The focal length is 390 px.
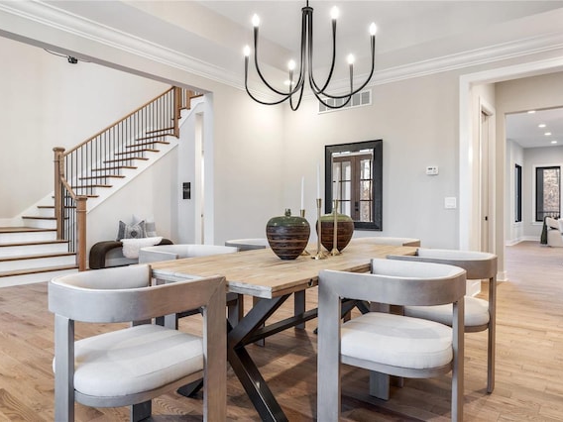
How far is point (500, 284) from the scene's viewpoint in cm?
517

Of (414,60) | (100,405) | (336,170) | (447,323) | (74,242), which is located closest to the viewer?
(100,405)

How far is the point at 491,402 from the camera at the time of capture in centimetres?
207

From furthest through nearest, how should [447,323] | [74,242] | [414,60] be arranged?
[74,242] → [414,60] → [447,323]

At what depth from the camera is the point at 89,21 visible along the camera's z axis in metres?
3.15

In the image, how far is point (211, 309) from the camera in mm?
1471

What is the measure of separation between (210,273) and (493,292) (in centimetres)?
155

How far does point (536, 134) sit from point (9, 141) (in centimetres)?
1146

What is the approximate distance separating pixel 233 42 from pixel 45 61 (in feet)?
17.2

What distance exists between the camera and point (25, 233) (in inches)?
233

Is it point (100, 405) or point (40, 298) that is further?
point (40, 298)

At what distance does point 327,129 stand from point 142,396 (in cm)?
428

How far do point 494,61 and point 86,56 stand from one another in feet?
12.5

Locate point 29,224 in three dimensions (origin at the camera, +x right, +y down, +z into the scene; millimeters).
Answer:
(-4411, 233, 6810)

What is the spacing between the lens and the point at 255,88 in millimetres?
4808

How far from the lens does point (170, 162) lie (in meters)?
7.85

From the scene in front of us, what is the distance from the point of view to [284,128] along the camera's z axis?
541cm

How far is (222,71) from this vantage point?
4.38m

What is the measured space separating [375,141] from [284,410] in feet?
11.3

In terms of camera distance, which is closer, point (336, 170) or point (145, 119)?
point (336, 170)

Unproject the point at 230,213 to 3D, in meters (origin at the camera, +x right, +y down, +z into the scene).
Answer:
(-0.61, 0.03, 4.69)

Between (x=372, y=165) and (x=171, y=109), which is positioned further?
(x=171, y=109)

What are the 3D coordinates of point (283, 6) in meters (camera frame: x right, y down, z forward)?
(0.02, -1.89, 3.59)
